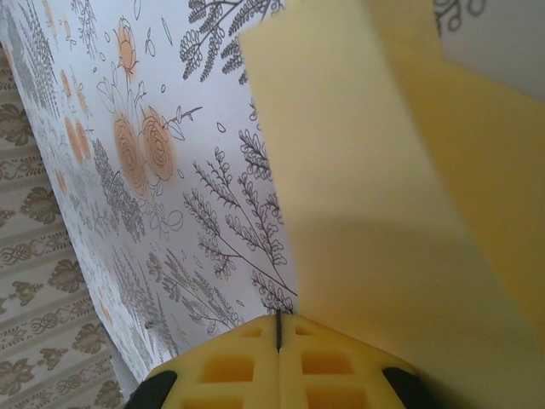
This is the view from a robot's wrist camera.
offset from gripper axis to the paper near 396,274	right: 2 centimetres, up: 3 centimetres
